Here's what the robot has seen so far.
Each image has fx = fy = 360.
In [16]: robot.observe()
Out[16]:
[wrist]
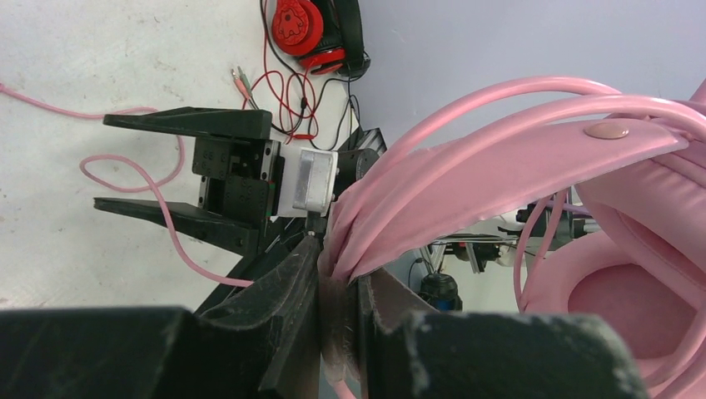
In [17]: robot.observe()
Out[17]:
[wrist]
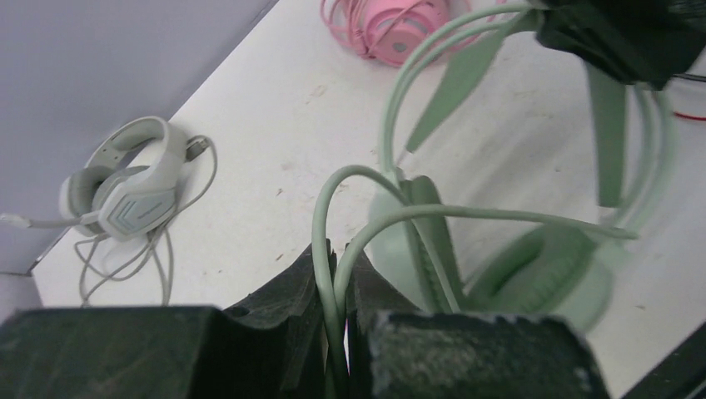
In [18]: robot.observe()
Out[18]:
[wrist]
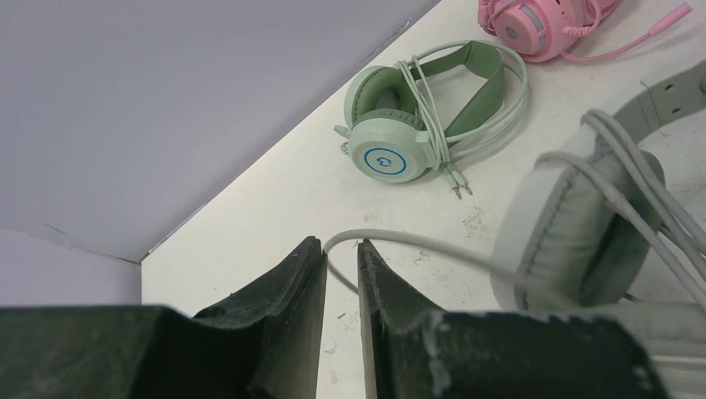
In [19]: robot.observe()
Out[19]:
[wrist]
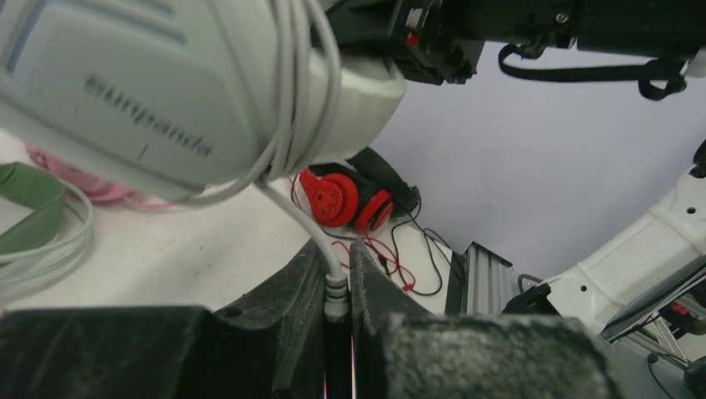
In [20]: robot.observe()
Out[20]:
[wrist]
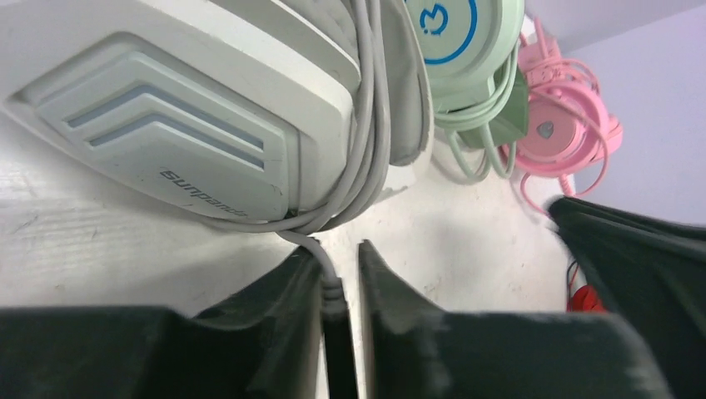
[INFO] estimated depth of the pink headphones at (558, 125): 14.2 inches.
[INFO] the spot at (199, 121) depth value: 3.5 inches.
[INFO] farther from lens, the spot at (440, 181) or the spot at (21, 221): The spot at (440, 181).
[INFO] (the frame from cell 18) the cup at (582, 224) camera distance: 6.4 inches.
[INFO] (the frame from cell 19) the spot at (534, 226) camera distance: 27.4 inches.
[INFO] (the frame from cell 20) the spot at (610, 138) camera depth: 15.3 inches.
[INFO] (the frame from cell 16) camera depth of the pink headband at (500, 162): 4.1 inches.
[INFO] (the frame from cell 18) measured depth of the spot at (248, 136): 25.4 inches.
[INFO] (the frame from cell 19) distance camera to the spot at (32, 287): 13.3 inches.
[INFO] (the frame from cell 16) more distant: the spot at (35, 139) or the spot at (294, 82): The spot at (294, 82).
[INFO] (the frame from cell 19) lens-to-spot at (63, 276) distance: 14.0 inches.
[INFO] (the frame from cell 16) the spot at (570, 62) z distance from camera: 24.7 inches.
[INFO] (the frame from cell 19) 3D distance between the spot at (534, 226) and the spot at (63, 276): 28.8 inches.
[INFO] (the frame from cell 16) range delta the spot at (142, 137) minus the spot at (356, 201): 11.9 inches.
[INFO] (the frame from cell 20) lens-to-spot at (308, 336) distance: 3.7 inches.
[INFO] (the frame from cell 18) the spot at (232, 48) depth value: 20.5 inches.
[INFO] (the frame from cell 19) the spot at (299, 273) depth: 4.0 inches.
